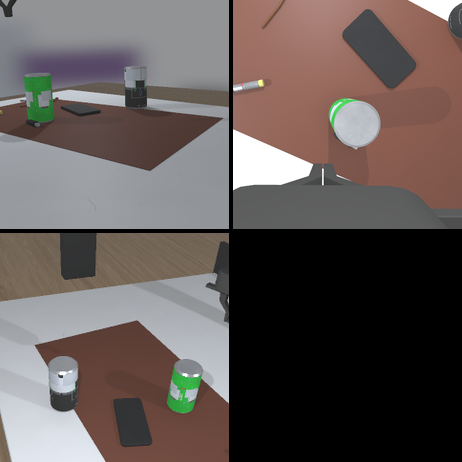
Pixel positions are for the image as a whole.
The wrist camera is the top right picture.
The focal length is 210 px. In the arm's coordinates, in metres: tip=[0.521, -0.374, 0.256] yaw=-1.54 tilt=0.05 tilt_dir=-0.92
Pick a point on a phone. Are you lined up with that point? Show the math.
Phone: at (379, 49)
Spot straight below the gripper: (318, 120)
Offset right in the image ≈ 0.113 m
Offset up in the image ≈ 0.136 m
Image right, in the arm's axes = (cos(yaw), sin(yaw)) = (cos(-1.54), sin(-1.54)) = (0.031, -1.000)
Image up, in the arm's axes = (-sin(yaw), cos(yaw)) = (1.000, 0.031)
Move = offset right × image right + offset up × image up = 0.113 × (0.031, -1.000) + 0.136 × (1.000, 0.031) = (0.140, -0.109) m
Goal = tip + move = (0.521, -0.374) + (0.140, -0.109) = (0.661, -0.483) m
Distance to move = √(0.140² + (-0.109)²) = 0.177 m
Lined up (within 0.02 m)? 0.177 ≥ 0.02, so no
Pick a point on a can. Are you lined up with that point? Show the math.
Can: at (354, 122)
Spot straight below the gripper: (318, 120)
Offset right in the image ≈ 0.048 m
Offset up in the image ≈ 0.015 m
Image right, in the arm's axes = (cos(yaw), sin(yaw)) = (cos(-1.54), sin(-1.54)) = (0.031, -1.000)
Image up, in the arm's axes = (-sin(yaw), cos(yaw)) = (1.000, 0.031)
Move = offset right × image right + offset up × image up = 0.048 × (0.031, -1.000) + 0.015 × (1.000, 0.031) = (0.016, -0.048) m
Goal = tip + move = (0.521, -0.374) + (0.016, -0.048) = (0.537, -0.422) m
Distance to move = √(0.016² + (-0.048)²) = 0.051 m
Lined up (within 0.02 m)? 0.051 ≥ 0.02, so no
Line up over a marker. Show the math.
Marker: at (244, 86)
Spot straight below the gripper: (318, 120)
Offset right in the image ≈ -0.135 m
Offset up in the image ≈ 0.064 m
Image right, in the arm's axes = (cos(yaw), sin(yaw)) = (cos(-1.54), sin(-1.54)) = (0.031, -1.000)
Image up, in the arm's axes = (-sin(yaw), cos(yaw)) = (1.000, 0.031)
Move = offset right × image right + offset up × image up = -0.135 × (0.031, -1.000) + 0.064 × (1.000, 0.031) = (0.060, 0.137) m
Goal = tip + move = (0.521, -0.374) + (0.060, 0.137) = (0.581, -0.237) m
Distance to move = √(0.060² + 0.137²) = 0.150 m
Lined up to begin with (within 0.02 m)? 0.150 ≥ 0.02, so no
